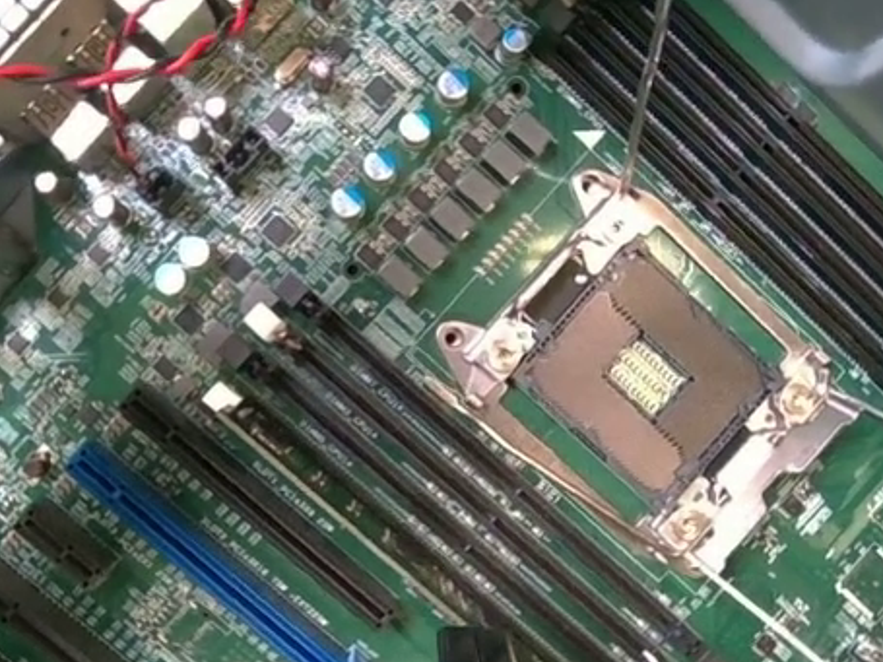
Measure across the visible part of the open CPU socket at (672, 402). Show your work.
Real span ≈ 8.6 cm
Opposite edges: (532, 279), (767, 485)
Span in pixels = √((767 − 532)² + (485 − 279)²) = 313 px
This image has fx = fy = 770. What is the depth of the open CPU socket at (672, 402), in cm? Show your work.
Depth = focal length × real span / span in pixels = 770 × 8.6 / 313 = 21.2 cm
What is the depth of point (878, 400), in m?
0.219
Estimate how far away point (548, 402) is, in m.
0.211
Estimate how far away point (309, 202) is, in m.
0.206
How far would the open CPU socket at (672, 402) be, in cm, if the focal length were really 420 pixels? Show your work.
Depth = focal length × real span / span in pixels = 420 × 8.6 / 313 = 11.5 cm
